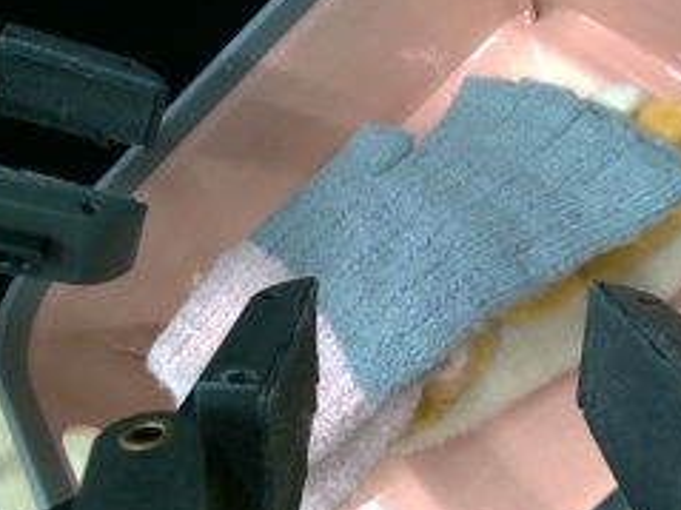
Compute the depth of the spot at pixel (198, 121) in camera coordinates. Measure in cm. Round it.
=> 24 centimetres, roughly.
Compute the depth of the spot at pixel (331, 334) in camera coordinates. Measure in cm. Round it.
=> 17 centimetres, roughly.
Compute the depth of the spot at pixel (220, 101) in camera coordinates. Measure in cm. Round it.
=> 24 centimetres, roughly.
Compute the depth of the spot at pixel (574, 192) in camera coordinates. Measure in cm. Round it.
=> 16 centimetres, roughly.
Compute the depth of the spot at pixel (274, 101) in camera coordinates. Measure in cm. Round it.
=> 25 centimetres, roughly.
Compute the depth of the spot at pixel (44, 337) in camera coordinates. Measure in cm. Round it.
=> 24 centimetres, roughly.
